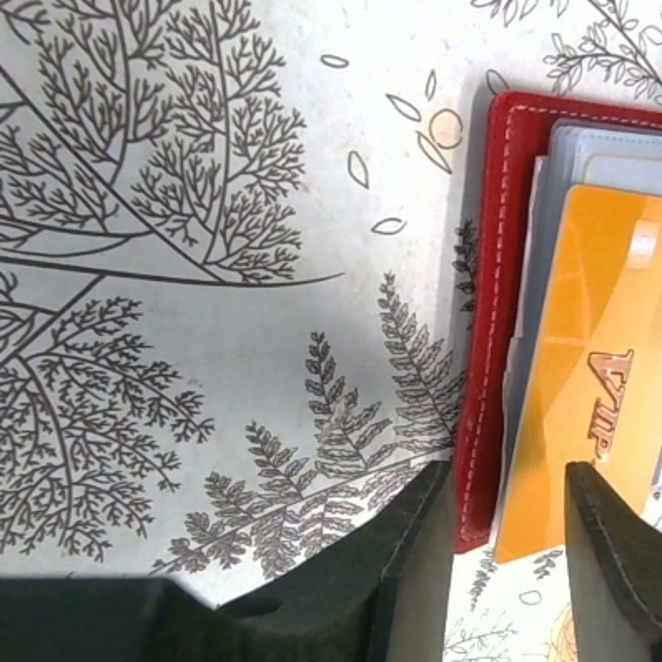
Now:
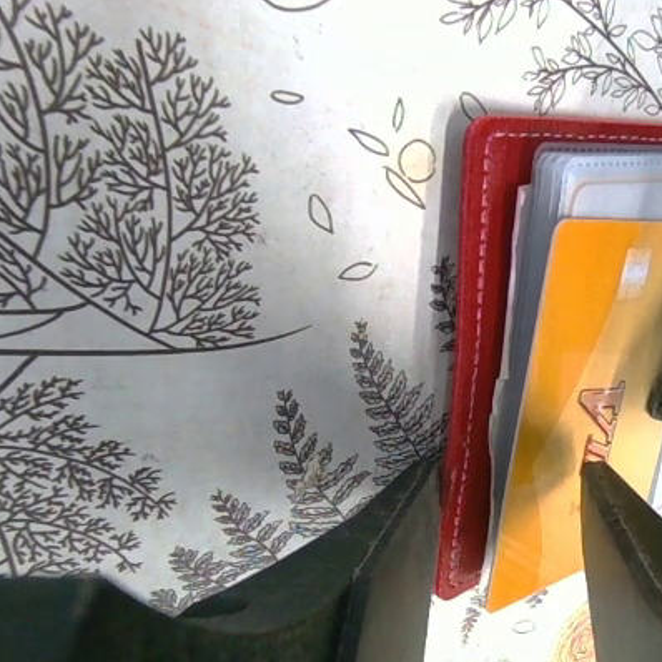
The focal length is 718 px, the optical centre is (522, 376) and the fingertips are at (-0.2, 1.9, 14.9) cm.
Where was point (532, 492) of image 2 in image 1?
[542, 450]
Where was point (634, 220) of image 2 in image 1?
[642, 194]
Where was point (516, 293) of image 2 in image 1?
[531, 256]
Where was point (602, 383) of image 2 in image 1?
[611, 349]
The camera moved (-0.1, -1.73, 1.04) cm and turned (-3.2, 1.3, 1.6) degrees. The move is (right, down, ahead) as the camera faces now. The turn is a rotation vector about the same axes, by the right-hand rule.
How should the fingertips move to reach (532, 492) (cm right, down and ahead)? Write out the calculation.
Match in image 1: (542, 450)
Lens distortion: small
Without the rotation = (542, 450) rotated by (3.2, -1.3, -1.6) degrees = (527, 409)
Disparity in y = 409 - 492 = -83 px
Pixels from centre = 409 - 376 = 33 px
Depth = (focal length * move down - pixels from centre * move ahead) / disparity = (718 * (-1.73) - 33 * 1.04) / (-83) = (-1242.14 - 34.32) / (-83) = -1276.46 / (-83) = 15.4 cm
Right of the camera = (x - centre x) * depth / focal length = (532 - 522) * 15.4 / 718 = 0.2 cm
Down from the camera = (y - centre y) * depth / focal length = (492 - 376) * 15.4 / 718 = 2.5 cm
From the fingertips = (right, down, depth) - fingertips = (0.2, 2.5, 15.4) - (-0.2, 1.9, 14.9) = (0.4, 0.6, 0.5) cm
If I closed now, would that point be between the fingertips? yes
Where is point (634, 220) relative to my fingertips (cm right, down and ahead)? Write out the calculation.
Match in image 1: (642, 194)
Lens distortion: small
Without the rotation = (642, 194) rotated by (3.2, -1.3, -1.6) degrees = (621, 148)
Disparity in y = 148 - 220 = -72 px
Pixels from centre = 148 - 376 = -228 px
Depth = (focal length * move down - pixels from centre * move ahead) / disparity = (718 * (-1.73) - (-228) * 1.04) / (-72) = (-1242.14 - (-237.12)) / (-72) = -1005.02 / (-72) = 14.0 cm
Right of the camera = (x - centre x) * depth / focal length = (634 - 522) * 14.0 / 718 = 2.2 cm
Down from the camera = (y - centre y) * depth / focal length = (220 - 376) * 14.0 / 718 = -3.0 cm
From the fingertips = (right, down, depth) - fingertips = (2.2, -3.0, 14.0) - (-0.2, 1.9, 14.9) = (2.4, -4.9, -0.9) cm
If I closed now, would that point be between the fingertips? no
